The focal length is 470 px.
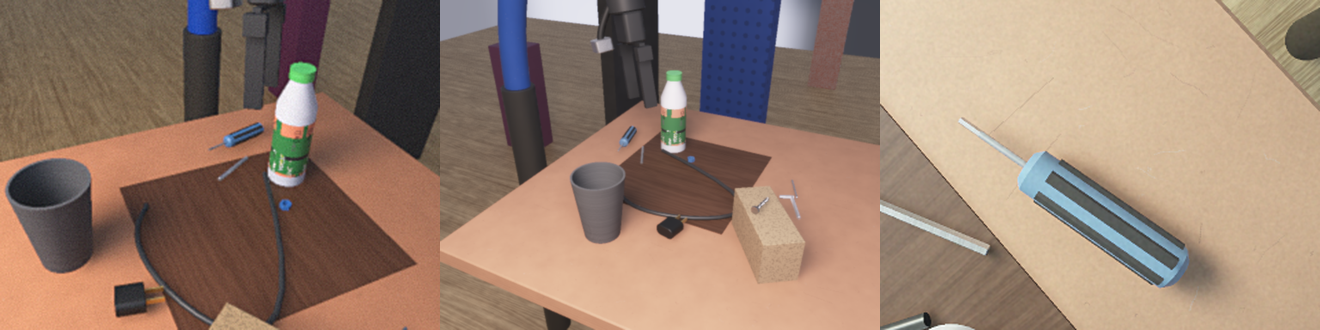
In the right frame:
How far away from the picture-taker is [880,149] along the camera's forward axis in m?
0.198

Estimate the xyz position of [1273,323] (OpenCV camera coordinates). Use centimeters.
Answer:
(6.8, 6.4, 19.8)

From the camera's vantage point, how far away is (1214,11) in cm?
18.8

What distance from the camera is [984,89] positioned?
0.195 meters

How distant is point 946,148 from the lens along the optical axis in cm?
19.8

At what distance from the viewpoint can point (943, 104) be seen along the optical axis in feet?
0.643

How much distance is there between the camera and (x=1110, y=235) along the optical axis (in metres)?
0.178

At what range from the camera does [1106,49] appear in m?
0.191

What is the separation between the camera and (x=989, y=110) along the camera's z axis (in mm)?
195

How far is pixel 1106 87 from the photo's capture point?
192 millimetres
